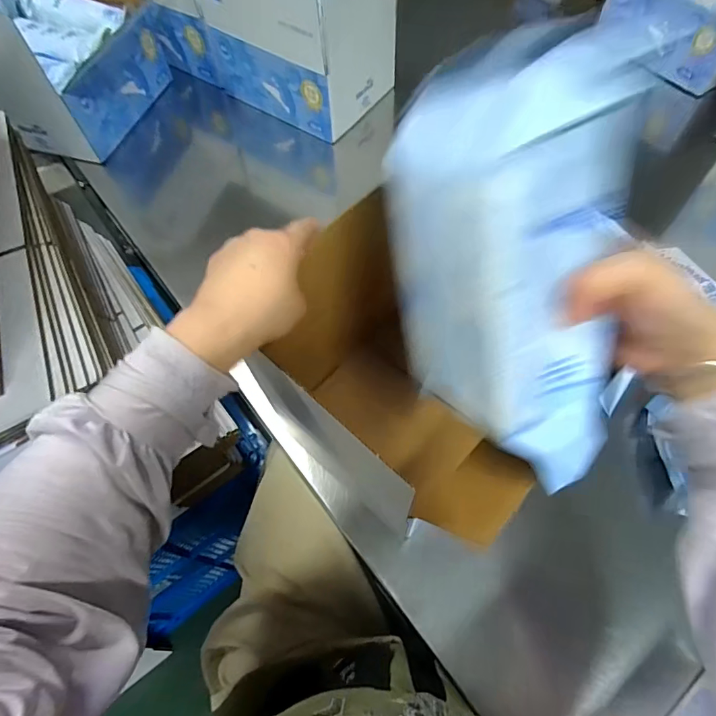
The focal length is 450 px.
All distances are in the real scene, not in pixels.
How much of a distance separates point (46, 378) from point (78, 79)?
1.773ft

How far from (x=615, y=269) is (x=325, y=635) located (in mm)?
444

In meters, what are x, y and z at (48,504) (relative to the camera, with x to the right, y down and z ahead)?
(-0.162, 0.078, 0.242)

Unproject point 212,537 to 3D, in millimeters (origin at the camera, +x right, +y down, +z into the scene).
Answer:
(-272, 340, 855)

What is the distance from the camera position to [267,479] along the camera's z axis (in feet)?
1.778

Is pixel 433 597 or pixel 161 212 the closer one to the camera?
pixel 433 597

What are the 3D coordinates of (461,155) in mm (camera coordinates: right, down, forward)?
(55, -106, 241)

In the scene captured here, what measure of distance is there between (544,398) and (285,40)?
26.18 inches

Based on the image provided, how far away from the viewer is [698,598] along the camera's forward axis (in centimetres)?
24.3

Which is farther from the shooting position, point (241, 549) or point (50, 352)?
point (241, 549)

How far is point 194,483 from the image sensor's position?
0.652 meters

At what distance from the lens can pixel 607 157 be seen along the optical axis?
0.222m

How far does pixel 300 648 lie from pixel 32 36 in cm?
93.7

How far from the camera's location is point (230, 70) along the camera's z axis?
2.606ft

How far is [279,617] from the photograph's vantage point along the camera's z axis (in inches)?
18.38

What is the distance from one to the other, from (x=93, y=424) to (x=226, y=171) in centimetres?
87.8

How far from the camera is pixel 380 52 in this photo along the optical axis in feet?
2.436

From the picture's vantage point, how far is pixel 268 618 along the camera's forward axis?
467 millimetres

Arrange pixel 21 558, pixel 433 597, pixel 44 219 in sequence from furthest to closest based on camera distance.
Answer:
pixel 44 219
pixel 433 597
pixel 21 558

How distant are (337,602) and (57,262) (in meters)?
0.455

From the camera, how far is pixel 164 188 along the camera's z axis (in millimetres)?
903

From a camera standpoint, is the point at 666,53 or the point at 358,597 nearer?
the point at 358,597

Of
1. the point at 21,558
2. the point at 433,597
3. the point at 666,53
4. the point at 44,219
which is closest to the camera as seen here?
the point at 21,558
